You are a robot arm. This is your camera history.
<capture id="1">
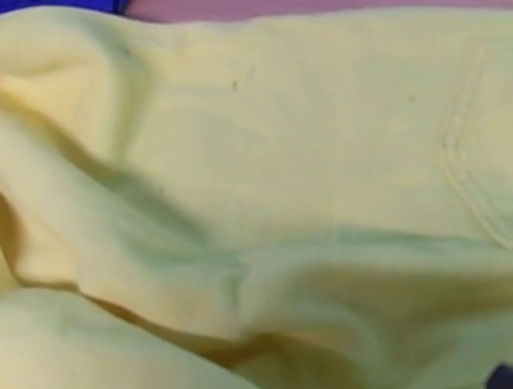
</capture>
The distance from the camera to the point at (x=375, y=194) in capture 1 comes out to 226 millimeters.
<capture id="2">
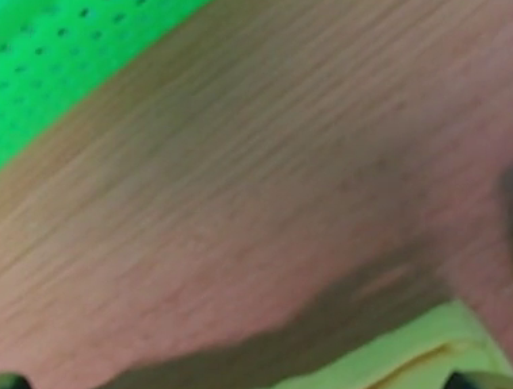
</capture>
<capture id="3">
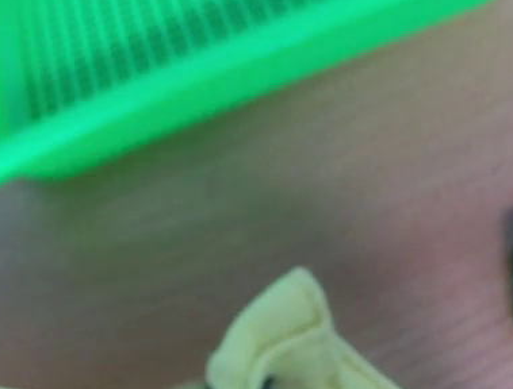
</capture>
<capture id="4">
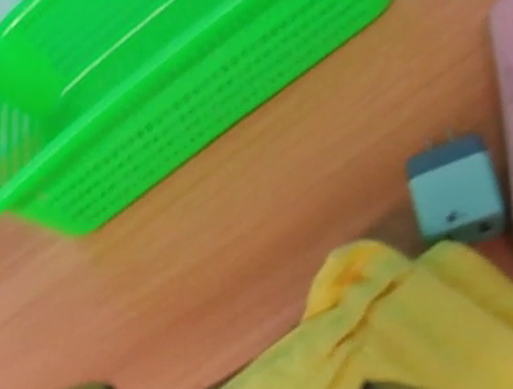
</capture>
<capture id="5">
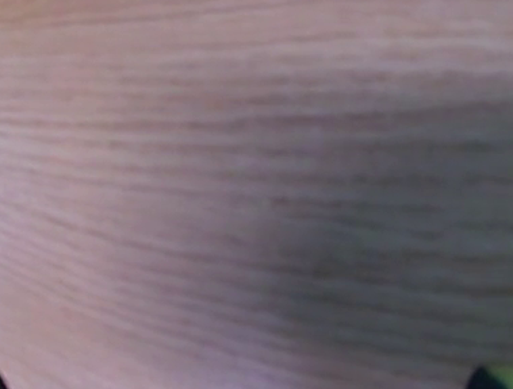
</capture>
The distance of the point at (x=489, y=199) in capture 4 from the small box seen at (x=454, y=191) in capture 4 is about 18 millimeters.
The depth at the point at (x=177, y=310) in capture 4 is 330 millimeters.
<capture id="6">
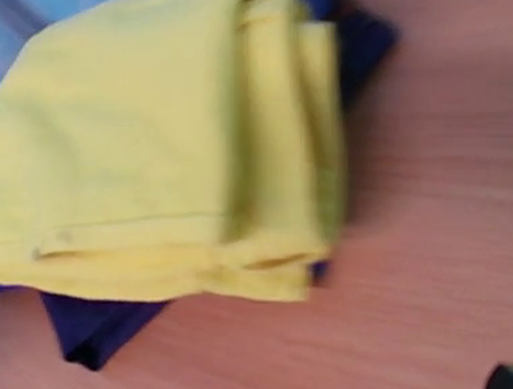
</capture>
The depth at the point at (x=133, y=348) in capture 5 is 142 millimeters.
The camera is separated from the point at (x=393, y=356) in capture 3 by 246 millimeters.
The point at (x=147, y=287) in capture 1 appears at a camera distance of 203 millimeters.
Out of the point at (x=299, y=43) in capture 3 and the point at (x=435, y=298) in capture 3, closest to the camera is the point at (x=299, y=43) in capture 3.
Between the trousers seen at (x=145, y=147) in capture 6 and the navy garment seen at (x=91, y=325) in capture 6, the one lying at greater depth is the navy garment.
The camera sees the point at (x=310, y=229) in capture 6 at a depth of 288 millimeters.
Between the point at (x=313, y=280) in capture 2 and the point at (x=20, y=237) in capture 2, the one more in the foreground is the point at (x=313, y=280) in capture 2.
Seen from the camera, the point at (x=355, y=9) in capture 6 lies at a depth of 399 millimeters.
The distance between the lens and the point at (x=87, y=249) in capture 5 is 153 millimeters.
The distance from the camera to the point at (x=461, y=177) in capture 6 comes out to 304 millimeters.
